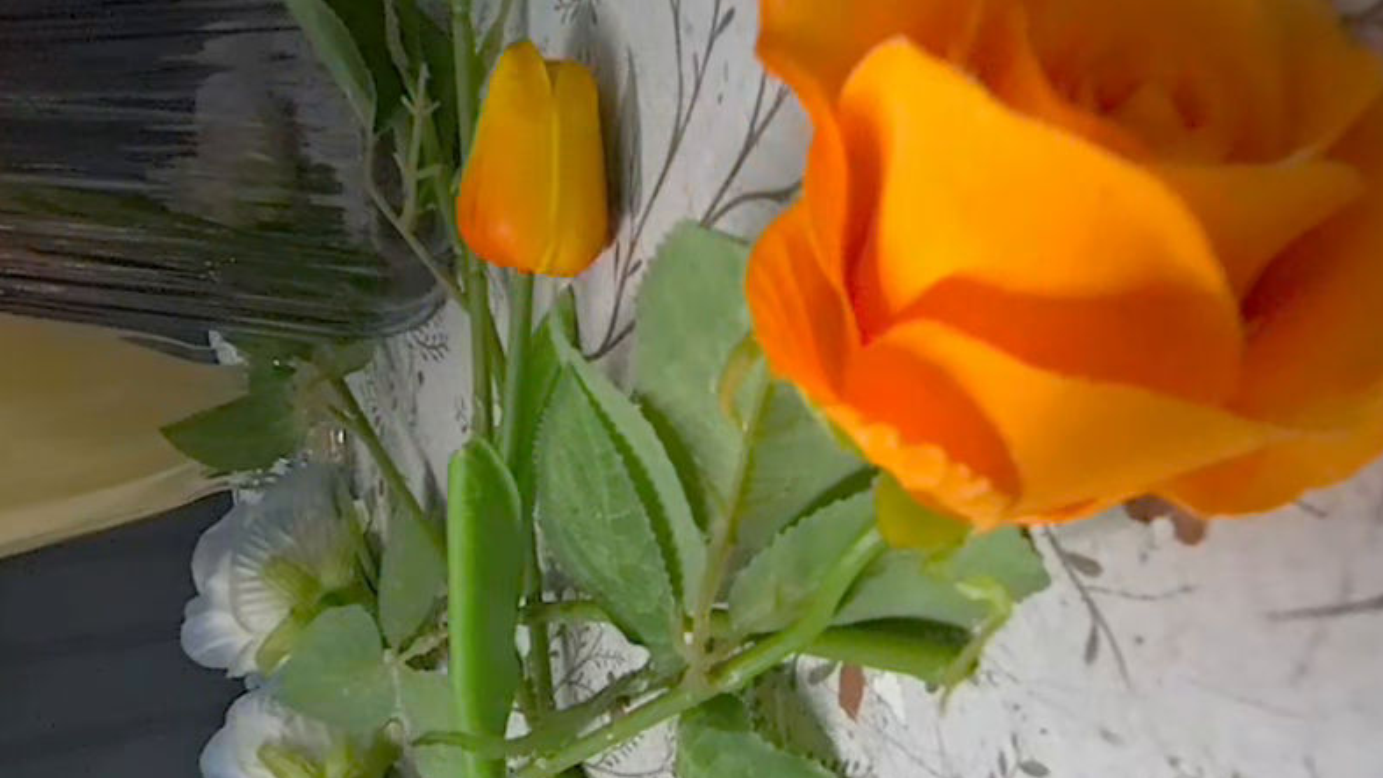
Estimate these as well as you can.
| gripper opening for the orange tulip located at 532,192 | 0.03 meters |
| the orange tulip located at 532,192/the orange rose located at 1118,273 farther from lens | the orange tulip |
